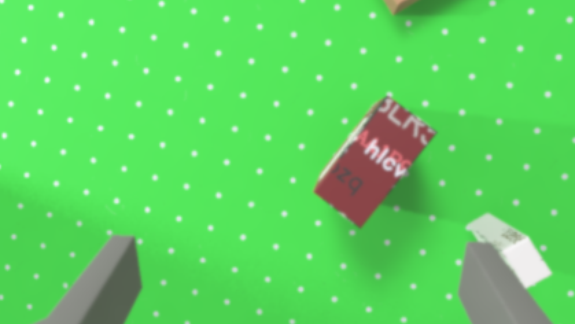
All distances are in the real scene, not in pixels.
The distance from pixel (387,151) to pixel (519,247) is 0.079 m.
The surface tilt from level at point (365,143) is 0 deg.
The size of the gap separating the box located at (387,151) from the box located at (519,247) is 0.060 m.
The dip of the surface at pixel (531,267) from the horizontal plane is 0 deg.
